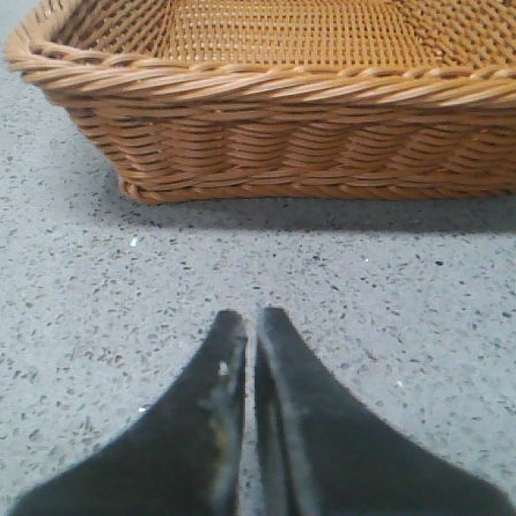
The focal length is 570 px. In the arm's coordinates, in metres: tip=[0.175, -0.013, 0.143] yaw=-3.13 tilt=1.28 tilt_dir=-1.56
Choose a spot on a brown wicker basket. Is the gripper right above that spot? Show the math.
Brown wicker basket: pixel (341, 88)
Where the gripper would land: (236, 481)
Error right in the image ≈ 0.027 m
Error up in the image ≈ 0.091 m
Image right, in the arm's axes = (cos(yaw), sin(yaw)) = (cos(-3.13), sin(-3.13)) = (-1.000, -0.012)
Image up, in the arm's axes = (-sin(yaw), cos(yaw)) = (0.012, -1.000)
Move = error right · image right + error up · image up = 0.027 · (-1.000, -0.012) + 0.091 · (0.012, -1.000) = (-0.026, -0.091) m
Goal = tip + move = (0.175, -0.013) + (-0.026, -0.091) = (0.149, -0.104) m
Distance to move = √((-0.026)² + (-0.091)²) = 0.095 m
Lined up (within 0.02 m)? 0.095 ≥ 0.02, so no
